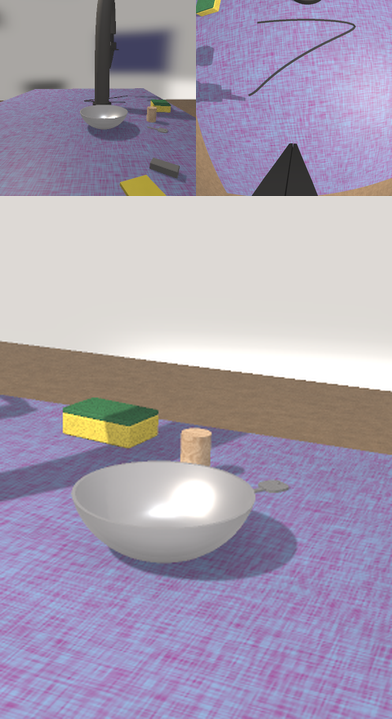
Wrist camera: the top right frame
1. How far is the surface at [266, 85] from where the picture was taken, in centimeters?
30.5
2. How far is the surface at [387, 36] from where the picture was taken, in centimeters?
26.3
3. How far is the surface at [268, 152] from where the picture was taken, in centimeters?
33.1
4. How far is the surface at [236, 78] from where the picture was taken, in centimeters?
30.7
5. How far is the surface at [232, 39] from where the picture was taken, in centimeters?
29.4
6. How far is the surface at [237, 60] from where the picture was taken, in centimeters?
30.1
